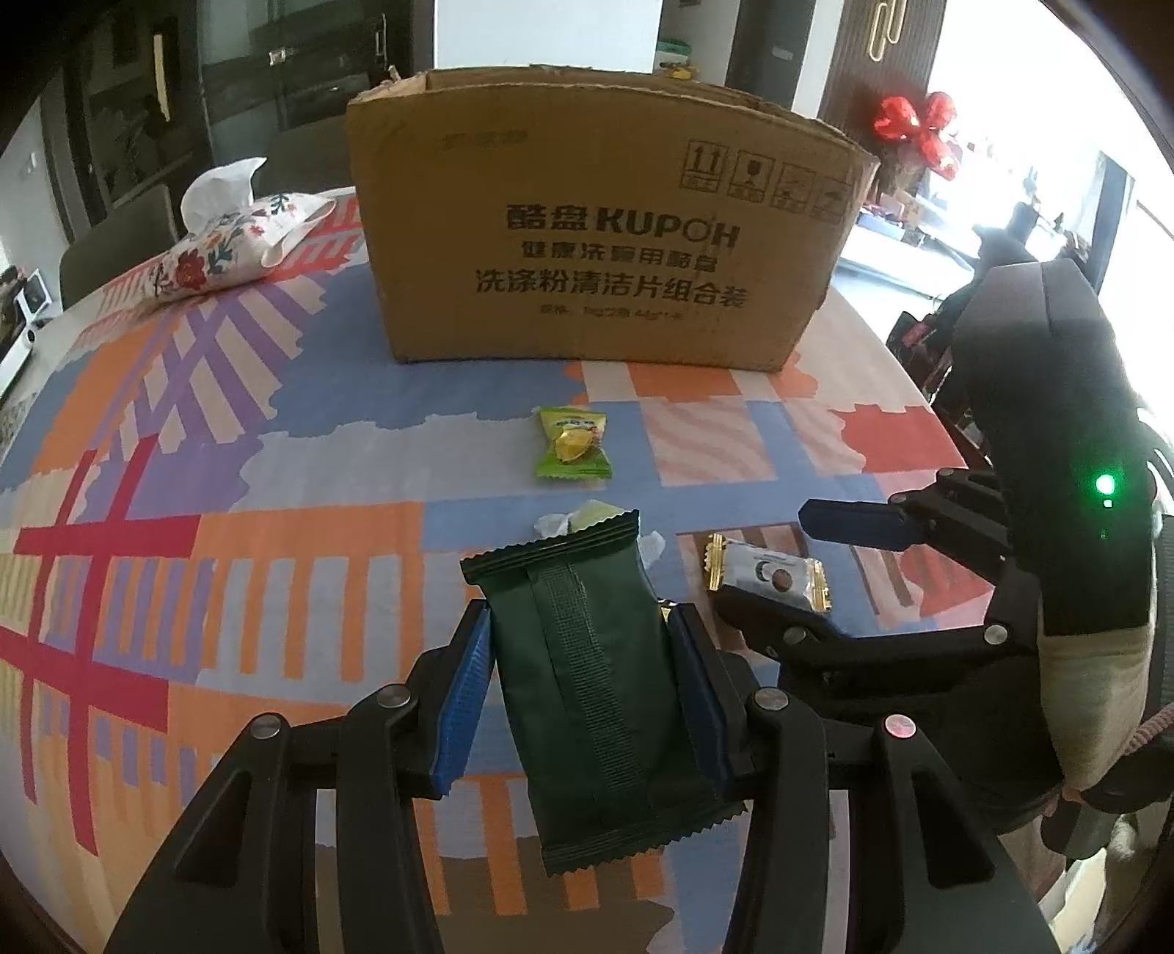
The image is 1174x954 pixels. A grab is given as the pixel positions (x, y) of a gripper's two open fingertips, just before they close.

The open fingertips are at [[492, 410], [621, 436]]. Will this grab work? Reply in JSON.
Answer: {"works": false, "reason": "slips"}

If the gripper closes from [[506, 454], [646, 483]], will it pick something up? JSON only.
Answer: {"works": true}

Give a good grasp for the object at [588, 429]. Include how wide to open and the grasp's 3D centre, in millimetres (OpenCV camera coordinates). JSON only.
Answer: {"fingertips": [[489, 456], [655, 462]], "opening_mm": 74, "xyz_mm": [-4, -18, 200]}

